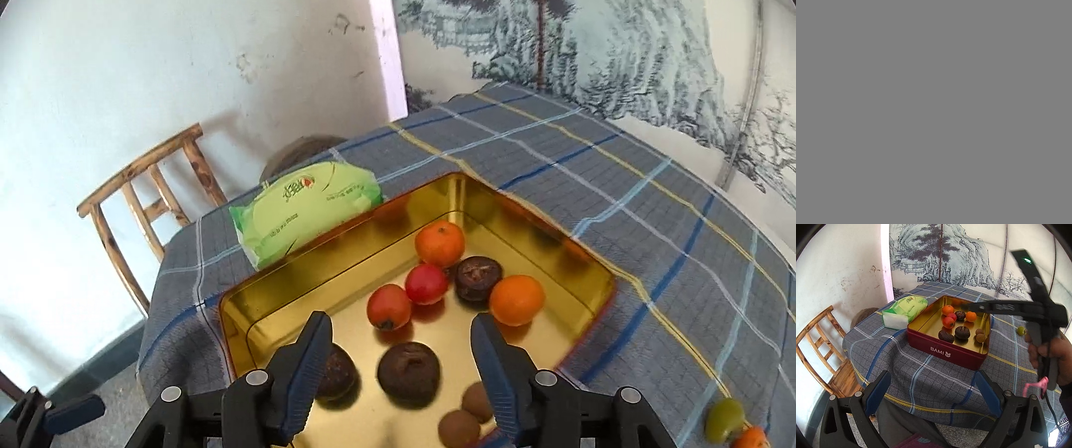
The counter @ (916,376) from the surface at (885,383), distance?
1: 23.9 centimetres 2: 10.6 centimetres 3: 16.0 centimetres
2
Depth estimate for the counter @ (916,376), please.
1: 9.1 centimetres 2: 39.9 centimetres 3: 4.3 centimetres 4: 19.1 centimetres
4
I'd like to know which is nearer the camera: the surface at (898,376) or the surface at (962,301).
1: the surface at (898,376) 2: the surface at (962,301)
1
